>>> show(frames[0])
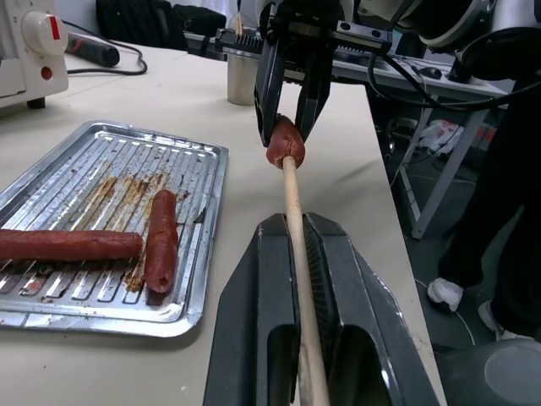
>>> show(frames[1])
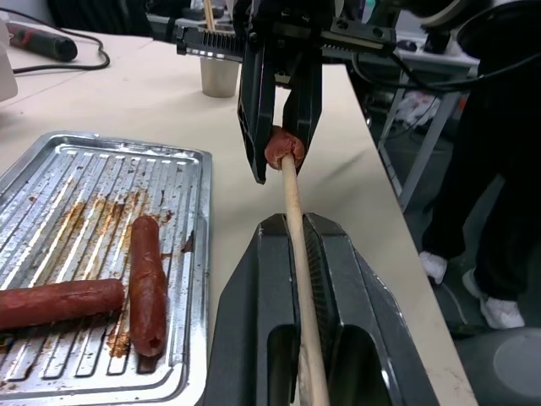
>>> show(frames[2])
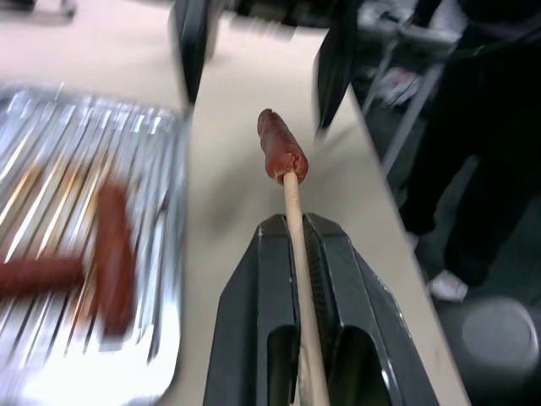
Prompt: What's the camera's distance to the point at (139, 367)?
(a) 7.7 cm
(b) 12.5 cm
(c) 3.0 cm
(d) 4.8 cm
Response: b

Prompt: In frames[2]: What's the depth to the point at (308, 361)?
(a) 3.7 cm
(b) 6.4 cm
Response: b

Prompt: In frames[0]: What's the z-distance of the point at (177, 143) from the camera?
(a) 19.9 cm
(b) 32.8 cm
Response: b

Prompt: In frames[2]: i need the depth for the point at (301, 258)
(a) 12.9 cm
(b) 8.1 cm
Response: b

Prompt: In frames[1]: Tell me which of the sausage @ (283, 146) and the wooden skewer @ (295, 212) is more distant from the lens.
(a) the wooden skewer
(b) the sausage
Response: b

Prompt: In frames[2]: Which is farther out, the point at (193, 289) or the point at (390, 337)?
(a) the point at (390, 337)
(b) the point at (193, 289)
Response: b

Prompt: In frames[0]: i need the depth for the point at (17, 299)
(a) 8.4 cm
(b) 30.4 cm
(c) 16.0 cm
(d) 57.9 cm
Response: c

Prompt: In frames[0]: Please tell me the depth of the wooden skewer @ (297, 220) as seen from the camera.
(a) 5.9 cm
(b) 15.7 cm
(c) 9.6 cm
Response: c

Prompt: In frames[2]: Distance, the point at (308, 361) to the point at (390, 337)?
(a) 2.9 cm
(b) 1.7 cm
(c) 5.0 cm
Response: b

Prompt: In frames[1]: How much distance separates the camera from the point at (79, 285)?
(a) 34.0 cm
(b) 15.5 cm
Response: b

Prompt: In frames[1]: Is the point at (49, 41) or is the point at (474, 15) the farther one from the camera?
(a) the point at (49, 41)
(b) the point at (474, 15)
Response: a

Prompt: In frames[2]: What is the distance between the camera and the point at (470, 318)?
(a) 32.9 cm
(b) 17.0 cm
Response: a

